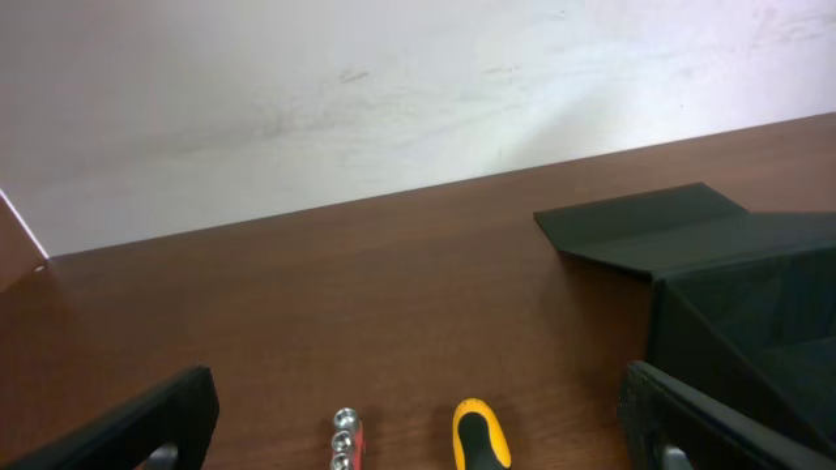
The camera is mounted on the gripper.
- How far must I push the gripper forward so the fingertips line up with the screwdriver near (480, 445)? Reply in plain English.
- To be level with the screwdriver near (480, 445), the gripper must still advance 8.6 cm.
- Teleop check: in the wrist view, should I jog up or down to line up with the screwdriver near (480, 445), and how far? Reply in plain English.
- From the hand camera's perspective, the screwdriver near (480, 445) is offset from the gripper centerline by 13.2 cm down.
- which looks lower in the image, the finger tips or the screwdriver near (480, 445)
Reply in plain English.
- The screwdriver near (480, 445) is lower in the image.
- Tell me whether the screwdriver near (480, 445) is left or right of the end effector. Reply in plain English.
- To center on the screwdriver near (480, 445), the arm must translate right.
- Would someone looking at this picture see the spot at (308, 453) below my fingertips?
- Yes.
